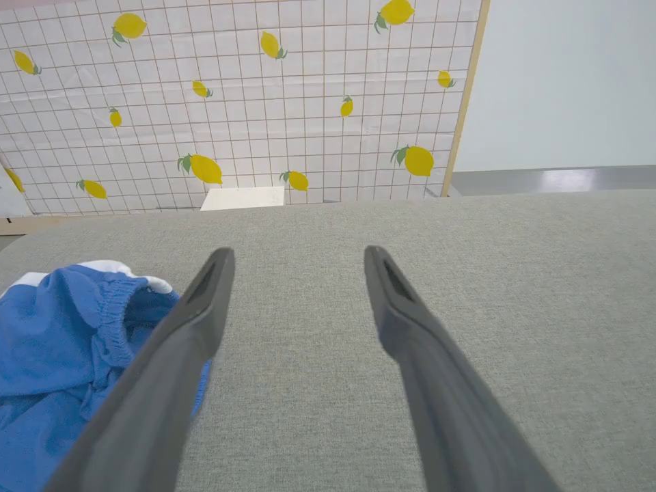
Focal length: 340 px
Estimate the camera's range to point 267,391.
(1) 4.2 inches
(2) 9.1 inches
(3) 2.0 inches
(2) 9.1 inches
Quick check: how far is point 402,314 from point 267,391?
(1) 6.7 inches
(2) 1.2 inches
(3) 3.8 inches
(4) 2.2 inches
(1) 6.7 inches
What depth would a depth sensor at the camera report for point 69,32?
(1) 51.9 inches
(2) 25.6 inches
(2) 25.6 inches
